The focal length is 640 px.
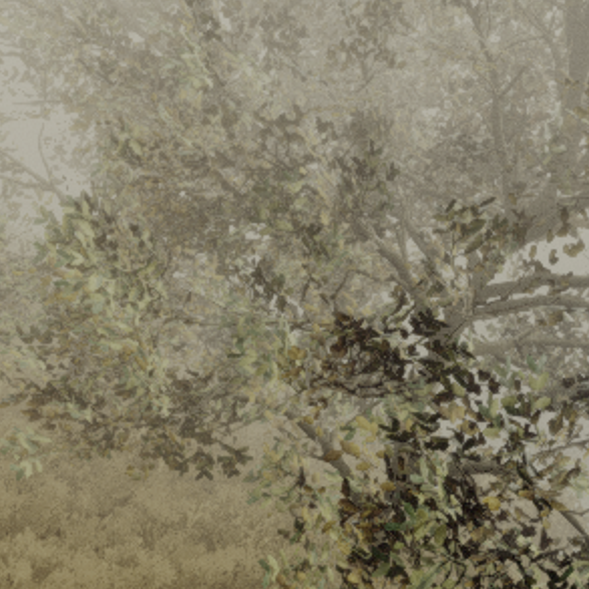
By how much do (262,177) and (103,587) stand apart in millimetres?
4532

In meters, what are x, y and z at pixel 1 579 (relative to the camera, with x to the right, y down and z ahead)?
(-2.72, 2.78, 7.12)

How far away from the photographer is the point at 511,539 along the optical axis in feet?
18.9

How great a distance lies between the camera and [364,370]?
4808 millimetres

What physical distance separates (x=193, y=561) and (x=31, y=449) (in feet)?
7.21

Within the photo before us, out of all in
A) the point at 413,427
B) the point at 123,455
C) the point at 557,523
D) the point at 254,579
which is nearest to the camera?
the point at 413,427

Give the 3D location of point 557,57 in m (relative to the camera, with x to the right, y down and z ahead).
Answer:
(3.58, -3.22, 8.07)

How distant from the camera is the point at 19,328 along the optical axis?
27.2 ft

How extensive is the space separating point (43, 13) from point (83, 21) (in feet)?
12.4

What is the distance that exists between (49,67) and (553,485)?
1136 centimetres

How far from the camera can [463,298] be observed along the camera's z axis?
567 cm

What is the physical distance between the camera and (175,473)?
1137 cm

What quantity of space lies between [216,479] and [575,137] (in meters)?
8.54

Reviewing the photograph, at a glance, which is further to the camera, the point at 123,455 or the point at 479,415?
the point at 123,455

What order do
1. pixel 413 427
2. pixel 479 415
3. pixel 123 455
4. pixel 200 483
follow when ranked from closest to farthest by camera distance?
1. pixel 413 427
2. pixel 479 415
3. pixel 123 455
4. pixel 200 483

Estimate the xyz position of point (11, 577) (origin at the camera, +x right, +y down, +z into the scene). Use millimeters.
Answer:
(-2609, 2735, 7043)

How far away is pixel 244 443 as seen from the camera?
574 inches

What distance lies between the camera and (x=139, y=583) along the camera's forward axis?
23.2ft

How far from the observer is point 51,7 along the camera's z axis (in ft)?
44.9

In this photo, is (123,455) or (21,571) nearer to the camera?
(21,571)

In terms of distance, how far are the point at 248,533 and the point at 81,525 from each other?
2020 millimetres

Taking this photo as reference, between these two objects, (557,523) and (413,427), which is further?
(557,523)

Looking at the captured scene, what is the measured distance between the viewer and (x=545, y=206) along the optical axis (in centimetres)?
777
